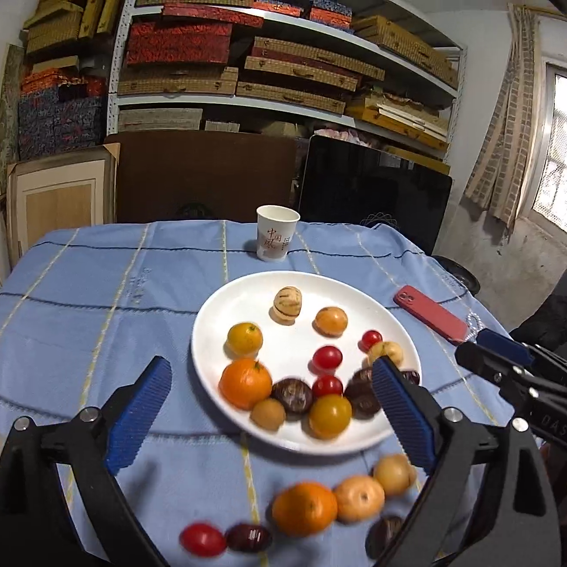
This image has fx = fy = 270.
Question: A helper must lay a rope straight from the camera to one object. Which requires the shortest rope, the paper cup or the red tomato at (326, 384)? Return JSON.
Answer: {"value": "the red tomato"}

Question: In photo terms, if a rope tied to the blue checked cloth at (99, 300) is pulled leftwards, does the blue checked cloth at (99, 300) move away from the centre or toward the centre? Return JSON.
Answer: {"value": "away from the centre"}

